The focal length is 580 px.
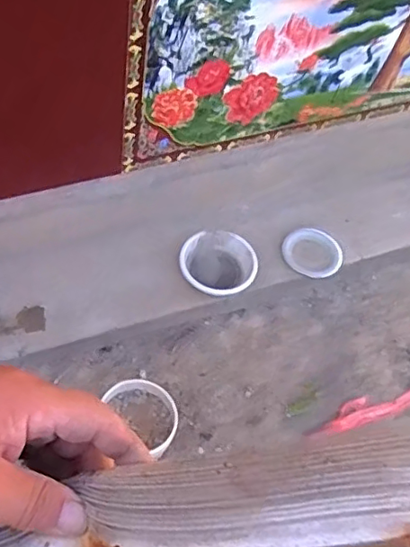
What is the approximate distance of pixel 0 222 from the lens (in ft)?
4.232

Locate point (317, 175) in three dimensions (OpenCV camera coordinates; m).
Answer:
(0.294, -0.261, 1.585)

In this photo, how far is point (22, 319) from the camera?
1.367 metres

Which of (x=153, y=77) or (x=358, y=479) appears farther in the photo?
(x=153, y=77)

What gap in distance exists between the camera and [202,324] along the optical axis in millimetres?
1505

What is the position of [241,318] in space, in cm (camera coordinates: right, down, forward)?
(9.0, 11.5, 153.5)

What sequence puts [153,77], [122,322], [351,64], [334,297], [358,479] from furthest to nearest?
[334,297]
[122,322]
[351,64]
[153,77]
[358,479]

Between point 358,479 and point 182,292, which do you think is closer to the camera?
point 358,479

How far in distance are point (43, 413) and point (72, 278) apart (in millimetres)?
1155

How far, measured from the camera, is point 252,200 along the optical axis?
1.549 metres

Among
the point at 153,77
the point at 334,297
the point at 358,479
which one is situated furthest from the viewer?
the point at 334,297

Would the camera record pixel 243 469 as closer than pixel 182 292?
Yes

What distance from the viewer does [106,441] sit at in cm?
28.4

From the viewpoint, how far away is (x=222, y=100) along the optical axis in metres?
1.247

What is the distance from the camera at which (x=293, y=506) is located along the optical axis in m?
0.232

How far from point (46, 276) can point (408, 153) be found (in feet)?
3.378

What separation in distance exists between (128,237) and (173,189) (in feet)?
0.537

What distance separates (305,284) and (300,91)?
0.530 metres

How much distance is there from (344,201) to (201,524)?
58.97 inches

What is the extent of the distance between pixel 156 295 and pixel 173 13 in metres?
0.701

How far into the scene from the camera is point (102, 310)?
1.435m

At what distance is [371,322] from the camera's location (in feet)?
5.242

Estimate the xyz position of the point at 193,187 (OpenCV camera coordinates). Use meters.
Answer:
(-0.032, -0.214, 1.441)
